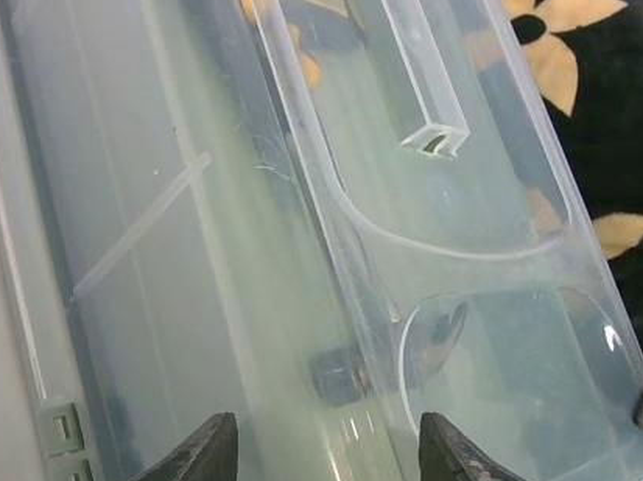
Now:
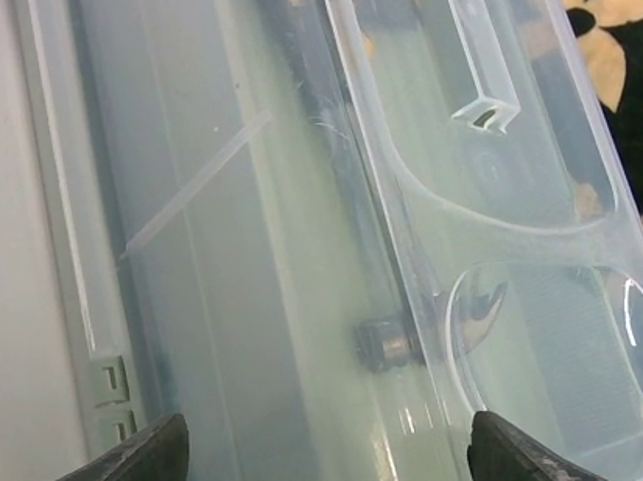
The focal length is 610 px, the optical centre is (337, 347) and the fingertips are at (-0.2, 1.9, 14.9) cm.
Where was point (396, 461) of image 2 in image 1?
out of view
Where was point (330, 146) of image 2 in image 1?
[273, 187]
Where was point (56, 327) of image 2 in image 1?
[12, 372]
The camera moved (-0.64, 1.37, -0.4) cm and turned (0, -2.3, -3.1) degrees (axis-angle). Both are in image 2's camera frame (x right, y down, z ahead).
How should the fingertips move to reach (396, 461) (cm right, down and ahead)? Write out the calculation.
Same point in image 1: out of view, so can't triangulate
Estimated depth ≈ 15.1 cm
Right of the camera = (x − centre x) × depth / focal length = (396 − 337) × 15.1 / 610 = 1.5 cm
Down from the camera = (y − centre y) × depth / focal length = (461 − 347) × 15.1 / 610 = 2.8 cm
Offset = (right, down, depth) − fingertips = (1.5, 2.8, 15.1) − (-0.2, 1.9, 14.9) = (1.7, 0.9, 0.2) cm
Between the fingers? yes
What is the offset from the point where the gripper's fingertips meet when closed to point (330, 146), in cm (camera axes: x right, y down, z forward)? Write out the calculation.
Same point in image 1: (273, 187)
Lens distortion: small
Corrected for the turn = (273, 187) rotated by (0, 2.3, 3.1) degrees = (306, 185)
Disparity in y = 185 − 146 = 39 px
Pixels from centre = 185 − 347 = -162 px
Depth = (focal length × move down − pixels from centre × move ahead) / disparity = (610 × 1.37 − (-162) × (-0.4)) / 39 = (835.7 − 64.8) / 39 = 770.9 / 39 = 19.8 cm
Right of the camera = (x − centre x) × depth / focal length = (330 − 337) × 19.8 / 610 = -0.2 cm
Down from the camera = (y − centre y) × depth / focal length = (146 − 347) × 19.8 / 610 = -6.5 cm
Offset = (right, down, depth) − fingertips = (-0.2, -6.5, 19.8) − (-0.2, 1.9, 14.9) = (0.0, -8.4, 4.9) cm
Between the fingers? no
